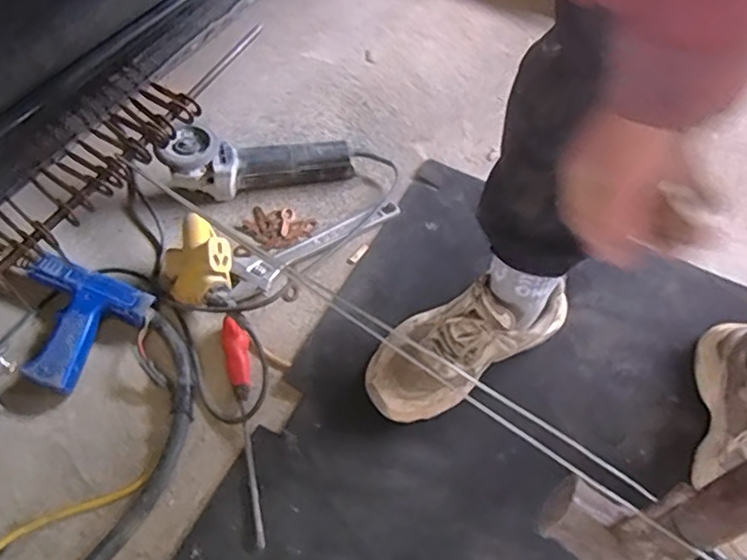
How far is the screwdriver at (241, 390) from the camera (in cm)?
66.9
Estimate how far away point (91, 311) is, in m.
0.71
